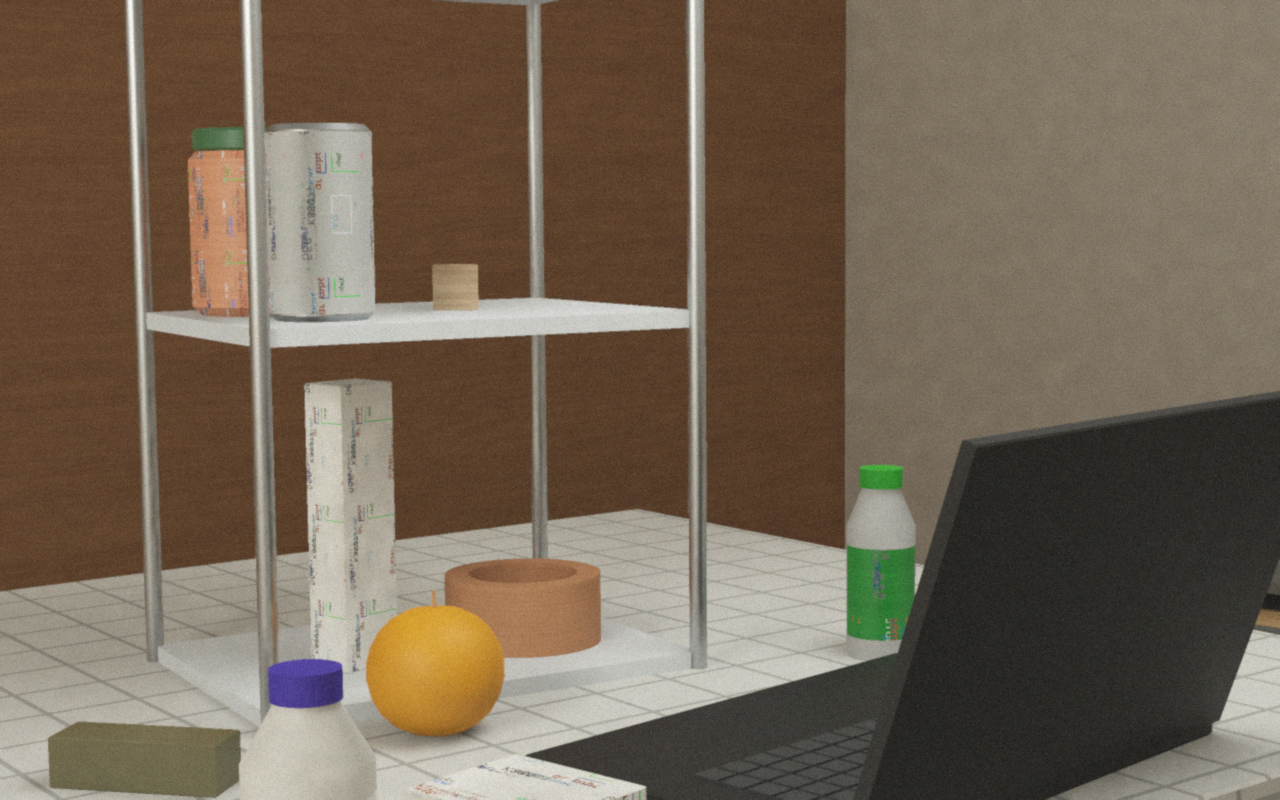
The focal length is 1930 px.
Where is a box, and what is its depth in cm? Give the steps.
Pixel: (350, 516)
Opposite edges: (347, 379), (355, 671)
Size in the image = √((355 - 347)² + (671 - 379)²) = 292 px
True size ≈ 19.2 cm
Depth = focal length × true size / size in the image = 1930 × 19.2 / 292 = 126.9 cm
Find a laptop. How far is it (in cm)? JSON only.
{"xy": [1018, 628], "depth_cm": 92.3}
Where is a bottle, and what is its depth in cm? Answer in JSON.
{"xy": [879, 564], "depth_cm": 132.1}
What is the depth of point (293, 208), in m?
1.185
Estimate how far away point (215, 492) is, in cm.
401.6
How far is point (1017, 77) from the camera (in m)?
4.958
